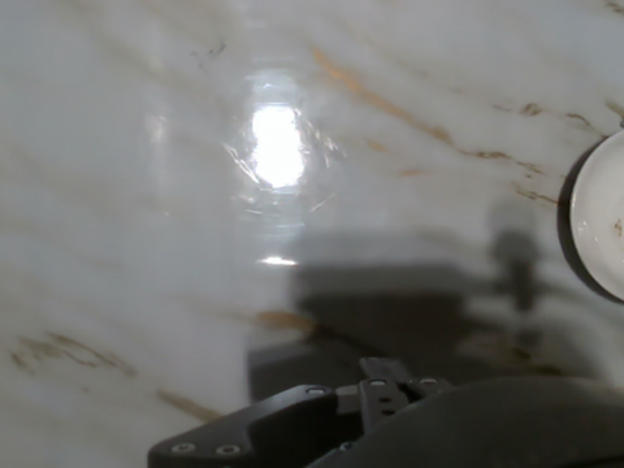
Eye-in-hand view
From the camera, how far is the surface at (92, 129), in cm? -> I'd estimate 33.5 centimeters.
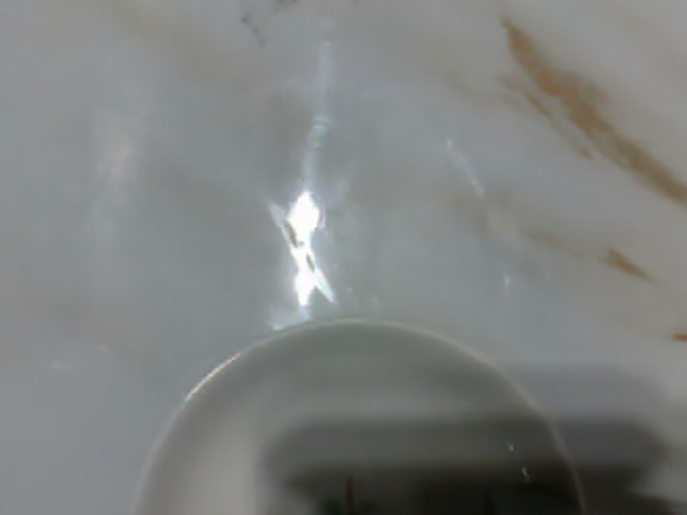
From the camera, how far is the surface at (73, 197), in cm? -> I'd estimate 22.7 centimeters.
